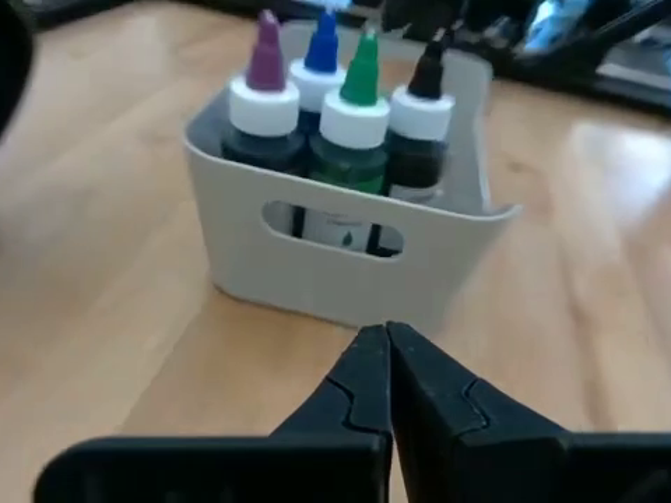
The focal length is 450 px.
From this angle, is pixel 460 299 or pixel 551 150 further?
pixel 551 150

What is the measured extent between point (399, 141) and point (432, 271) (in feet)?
0.186

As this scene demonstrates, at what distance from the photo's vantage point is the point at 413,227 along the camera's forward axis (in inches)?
6.60

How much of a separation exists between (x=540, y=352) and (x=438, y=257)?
9.8 cm

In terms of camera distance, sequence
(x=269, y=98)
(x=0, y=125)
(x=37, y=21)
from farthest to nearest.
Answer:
(x=37, y=21) > (x=0, y=125) > (x=269, y=98)

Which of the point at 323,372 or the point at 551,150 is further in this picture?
the point at 551,150

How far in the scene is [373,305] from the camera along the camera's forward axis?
204mm

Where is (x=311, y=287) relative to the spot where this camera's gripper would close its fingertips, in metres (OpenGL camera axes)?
(-0.022, 0.004, -0.096)

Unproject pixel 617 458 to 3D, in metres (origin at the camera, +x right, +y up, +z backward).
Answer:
(0.022, -0.016, -0.035)

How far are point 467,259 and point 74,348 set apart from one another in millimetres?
171

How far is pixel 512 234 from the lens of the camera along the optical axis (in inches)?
12.07

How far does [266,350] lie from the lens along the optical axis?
20.8 cm

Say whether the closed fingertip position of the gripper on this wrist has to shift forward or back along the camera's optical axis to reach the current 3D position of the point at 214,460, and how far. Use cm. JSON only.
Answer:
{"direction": "back", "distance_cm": 7.4}

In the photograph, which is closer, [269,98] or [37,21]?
[269,98]

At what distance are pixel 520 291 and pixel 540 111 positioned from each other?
0.310 metres

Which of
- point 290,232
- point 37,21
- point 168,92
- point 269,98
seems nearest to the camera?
point 269,98

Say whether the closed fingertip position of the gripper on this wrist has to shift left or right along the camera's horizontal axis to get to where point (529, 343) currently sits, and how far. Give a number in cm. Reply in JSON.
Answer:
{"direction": "right", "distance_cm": 9.1}

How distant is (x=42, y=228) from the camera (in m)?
0.247

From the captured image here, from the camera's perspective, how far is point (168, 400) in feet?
0.602

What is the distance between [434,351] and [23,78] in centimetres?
23.2

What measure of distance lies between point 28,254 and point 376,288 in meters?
0.179

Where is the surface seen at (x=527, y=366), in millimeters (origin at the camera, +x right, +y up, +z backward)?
(96, -57, -223)

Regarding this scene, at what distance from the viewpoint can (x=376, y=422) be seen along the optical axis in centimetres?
6.2

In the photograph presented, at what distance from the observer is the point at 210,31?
0.526m

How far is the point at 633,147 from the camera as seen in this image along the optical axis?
0.455m

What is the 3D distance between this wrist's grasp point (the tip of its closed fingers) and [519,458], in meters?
0.067

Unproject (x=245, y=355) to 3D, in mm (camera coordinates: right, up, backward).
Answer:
(-41, -47, -205)
